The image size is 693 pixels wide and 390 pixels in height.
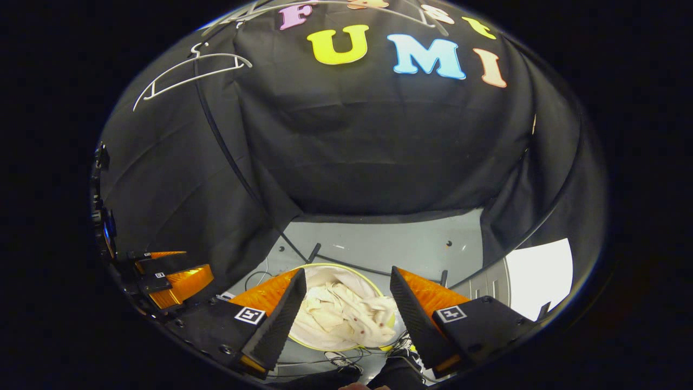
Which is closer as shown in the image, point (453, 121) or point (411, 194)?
point (453, 121)

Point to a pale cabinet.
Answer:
(486,282)

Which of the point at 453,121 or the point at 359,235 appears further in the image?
the point at 359,235

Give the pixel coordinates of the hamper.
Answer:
(347, 267)

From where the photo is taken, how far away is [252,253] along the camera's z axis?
108.7 centimetres

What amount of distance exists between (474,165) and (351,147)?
0.762 meters

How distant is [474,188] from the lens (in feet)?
3.215

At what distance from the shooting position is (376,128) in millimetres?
780

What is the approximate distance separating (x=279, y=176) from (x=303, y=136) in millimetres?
366

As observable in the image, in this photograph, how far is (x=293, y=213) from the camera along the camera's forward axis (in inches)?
51.28

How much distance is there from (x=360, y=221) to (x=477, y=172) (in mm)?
947

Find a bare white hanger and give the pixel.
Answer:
[189, 75]

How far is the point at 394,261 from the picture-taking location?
41.57 inches

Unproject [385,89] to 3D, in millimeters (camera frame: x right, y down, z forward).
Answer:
(170, -564, 618)

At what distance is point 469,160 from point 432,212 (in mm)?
606

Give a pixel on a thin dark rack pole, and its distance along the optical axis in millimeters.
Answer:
(222, 145), 336 millimeters

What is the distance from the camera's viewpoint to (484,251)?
0.928 m

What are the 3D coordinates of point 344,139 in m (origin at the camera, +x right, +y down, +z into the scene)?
(-0.018, -0.351, 0.847)

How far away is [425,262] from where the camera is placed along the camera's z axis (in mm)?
1015

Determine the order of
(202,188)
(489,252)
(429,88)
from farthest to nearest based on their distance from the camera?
(489,252), (202,188), (429,88)

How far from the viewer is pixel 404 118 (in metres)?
0.712
